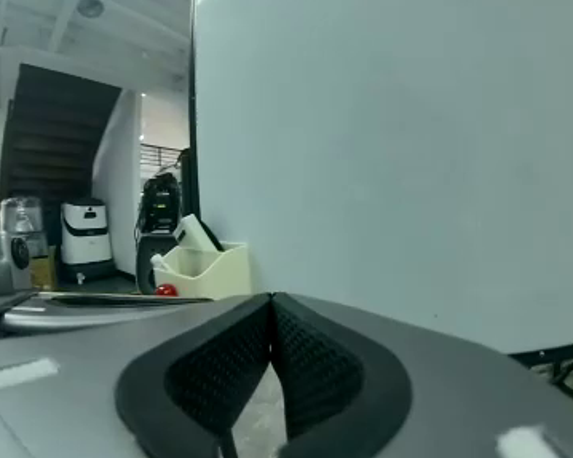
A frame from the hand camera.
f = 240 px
distance from camera to pixel x=88, y=174?
A: 2935 mm B: 1818 mm
A
How long would a straight line from pixel x=63, y=193 to pixel x=409, y=198 be?
A: 4056 mm B: 1141 mm C: 605 mm D: 2151 mm
A
So how far away from us is pixel x=63, y=193 in this picture?
A: 2602 mm B: 1538 mm
A
I want to know how far pixel x=385, y=83 is from pixel x=395, y=34.
A: 513 mm B: 125 mm C: 253 mm D: 62 mm
D
Which of pixel x=107, y=98 and pixel x=385, y=83 is at the greater distance from the camera?
A: pixel x=107, y=98 B: pixel x=385, y=83
A
Depth reading at pixel x=395, y=34?
A: 195 mm B: 1591 mm C: 791 mm D: 393 mm
A
distance pixel x=312, y=176 and pixel x=107, y=98
A: 3310 mm B: 2101 mm C: 1334 mm
A
Quick one: depth of pixel x=409, y=198?
A: 486 mm B: 1051 mm C: 225 mm
C
